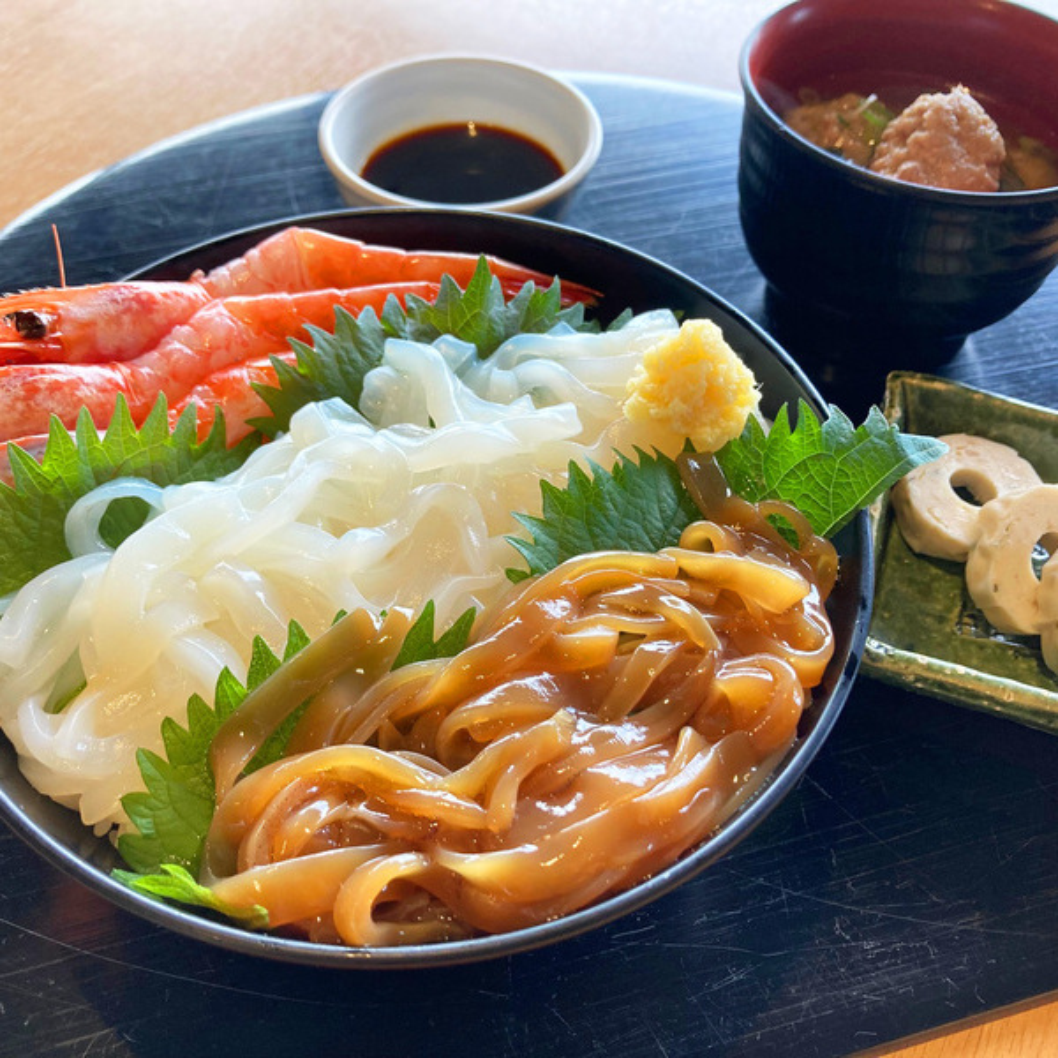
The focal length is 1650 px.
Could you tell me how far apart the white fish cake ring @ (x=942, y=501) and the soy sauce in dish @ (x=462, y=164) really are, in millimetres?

160

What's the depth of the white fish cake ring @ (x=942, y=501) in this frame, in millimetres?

364

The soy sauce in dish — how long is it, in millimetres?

52

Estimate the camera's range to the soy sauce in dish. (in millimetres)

439

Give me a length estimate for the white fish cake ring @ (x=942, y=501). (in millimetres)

31

